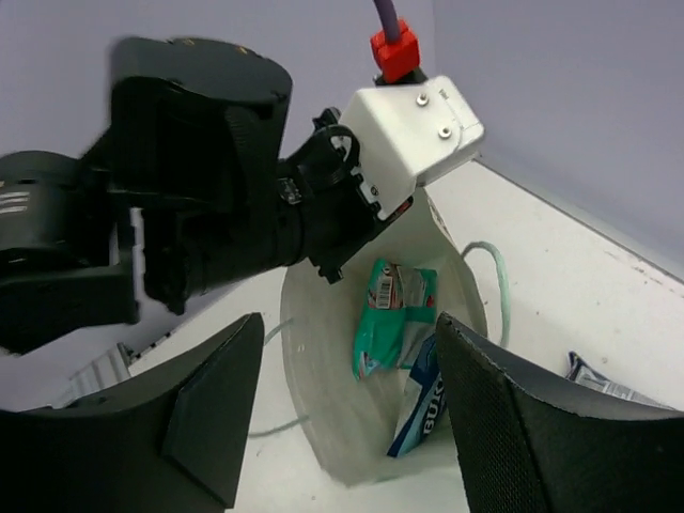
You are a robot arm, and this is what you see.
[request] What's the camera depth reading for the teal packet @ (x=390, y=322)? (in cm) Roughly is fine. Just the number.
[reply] 46
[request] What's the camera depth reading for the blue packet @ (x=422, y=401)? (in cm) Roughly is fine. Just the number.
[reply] 40
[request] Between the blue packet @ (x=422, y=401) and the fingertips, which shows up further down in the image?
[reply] the blue packet @ (x=422, y=401)
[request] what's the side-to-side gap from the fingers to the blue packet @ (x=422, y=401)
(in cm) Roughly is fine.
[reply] right by 7
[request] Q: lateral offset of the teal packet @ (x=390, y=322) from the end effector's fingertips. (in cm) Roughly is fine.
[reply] right by 4
